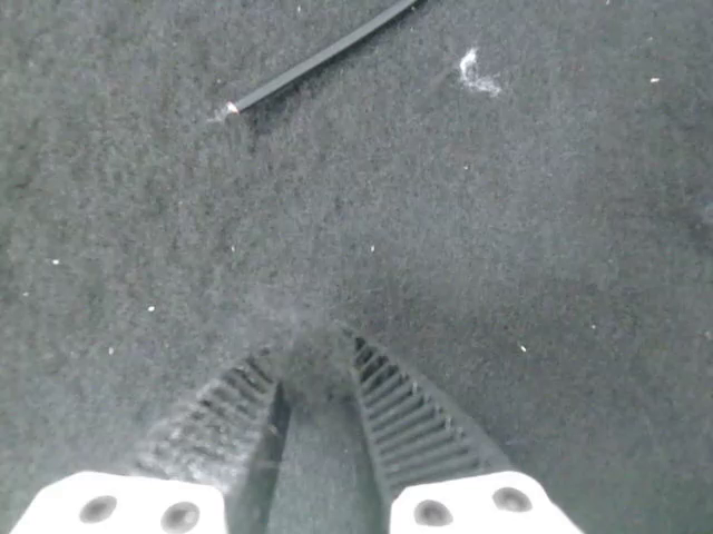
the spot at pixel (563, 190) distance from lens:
135 mm
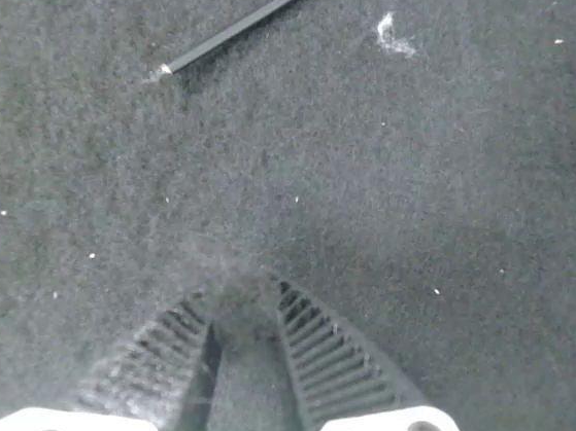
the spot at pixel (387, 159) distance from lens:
136 mm
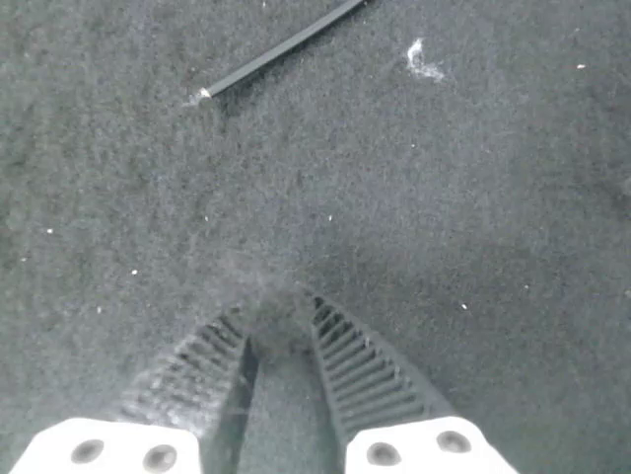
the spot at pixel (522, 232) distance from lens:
135 mm
